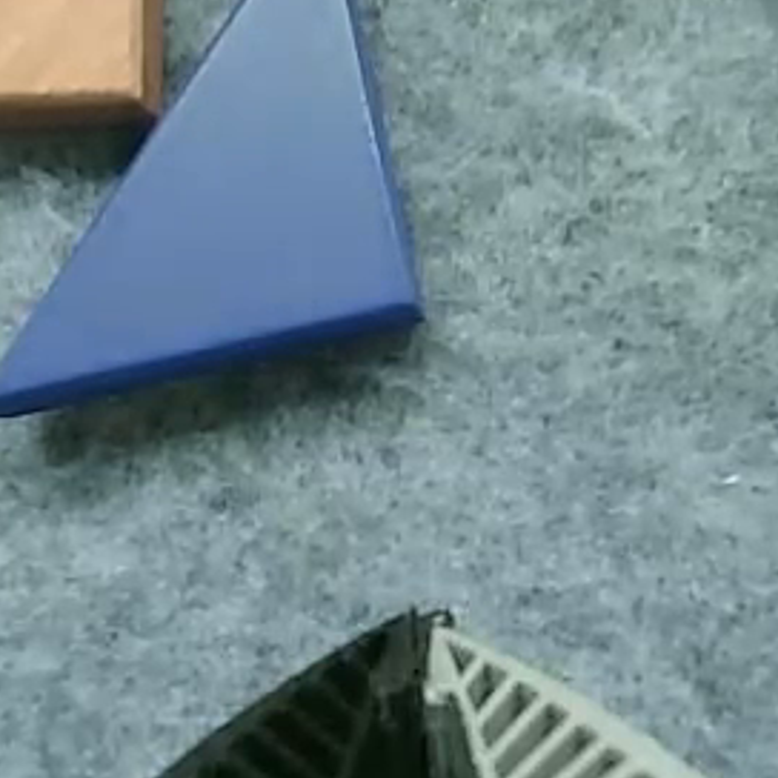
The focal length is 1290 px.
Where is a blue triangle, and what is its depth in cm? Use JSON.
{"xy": [244, 193], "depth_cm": 13.4}
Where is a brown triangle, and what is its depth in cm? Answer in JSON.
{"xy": [44, 4], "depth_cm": 13.7}
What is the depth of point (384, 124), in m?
0.14
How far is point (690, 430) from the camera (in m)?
0.14
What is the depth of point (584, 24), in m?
0.14
